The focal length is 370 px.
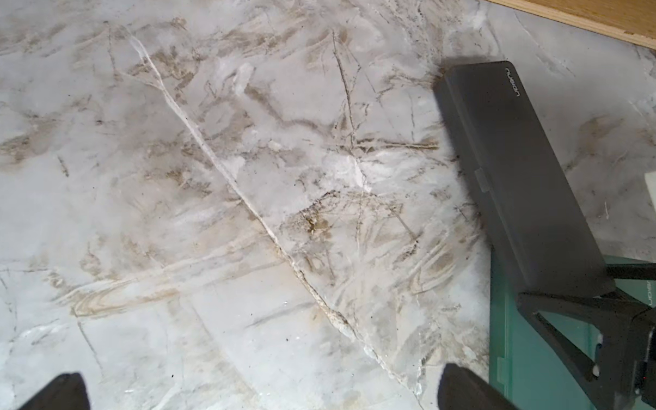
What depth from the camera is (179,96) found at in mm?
283

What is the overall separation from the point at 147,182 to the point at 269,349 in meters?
0.15

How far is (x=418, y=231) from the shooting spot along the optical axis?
1.104 ft

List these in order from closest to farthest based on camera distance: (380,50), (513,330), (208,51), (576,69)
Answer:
(208,51), (513,330), (380,50), (576,69)

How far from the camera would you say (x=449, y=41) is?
1.220ft

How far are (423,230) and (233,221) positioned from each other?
16.4 centimetres

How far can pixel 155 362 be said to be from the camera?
25.7 centimetres

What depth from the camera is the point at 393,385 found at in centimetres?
31.2

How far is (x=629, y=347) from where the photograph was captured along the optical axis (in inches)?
9.58

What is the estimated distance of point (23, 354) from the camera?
9.01 inches

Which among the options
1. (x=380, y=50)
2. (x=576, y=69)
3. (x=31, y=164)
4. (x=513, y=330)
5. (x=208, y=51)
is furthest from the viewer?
(x=576, y=69)

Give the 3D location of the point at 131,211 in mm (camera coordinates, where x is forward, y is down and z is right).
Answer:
(262, 5, -152)

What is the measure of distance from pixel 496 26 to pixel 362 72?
15.3 centimetres

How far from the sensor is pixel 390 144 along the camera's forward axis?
33.9cm

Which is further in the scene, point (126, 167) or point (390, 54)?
point (390, 54)

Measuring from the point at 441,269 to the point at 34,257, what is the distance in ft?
1.06

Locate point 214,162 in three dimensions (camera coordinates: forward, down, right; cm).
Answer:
(28.7, -3.2, -9.4)

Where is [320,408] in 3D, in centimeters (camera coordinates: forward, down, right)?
(29.2, 14.4, -0.8)

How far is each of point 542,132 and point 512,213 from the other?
80mm

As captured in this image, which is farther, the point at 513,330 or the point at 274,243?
the point at 513,330

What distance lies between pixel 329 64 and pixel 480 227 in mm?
191

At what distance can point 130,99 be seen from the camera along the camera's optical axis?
0.27m

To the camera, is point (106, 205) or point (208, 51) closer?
point (106, 205)
